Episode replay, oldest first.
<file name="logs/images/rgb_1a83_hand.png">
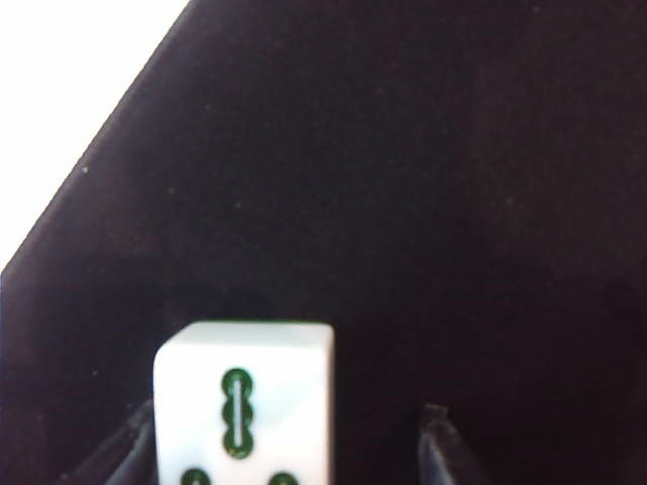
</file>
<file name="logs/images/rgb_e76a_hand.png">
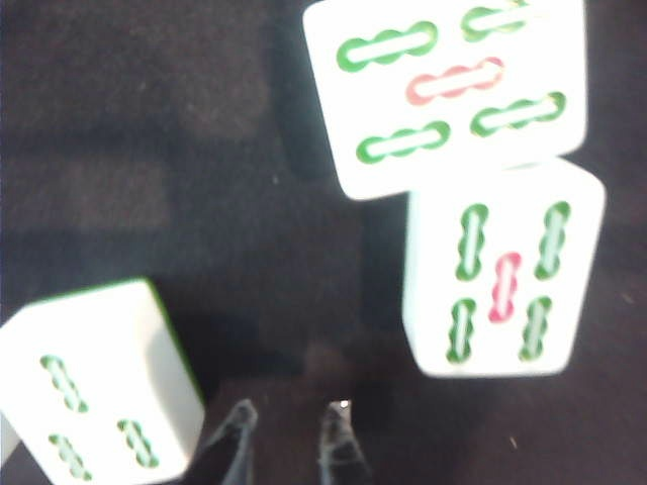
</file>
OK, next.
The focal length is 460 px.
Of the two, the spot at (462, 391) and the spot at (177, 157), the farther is the spot at (462, 391).
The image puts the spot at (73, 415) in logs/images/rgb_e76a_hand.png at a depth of 101 millimetres.
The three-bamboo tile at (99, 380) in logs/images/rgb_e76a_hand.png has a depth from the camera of 98 millimetres.
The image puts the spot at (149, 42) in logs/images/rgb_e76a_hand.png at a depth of 92 millimetres.
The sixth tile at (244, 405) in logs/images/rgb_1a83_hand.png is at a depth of 87 millimetres.
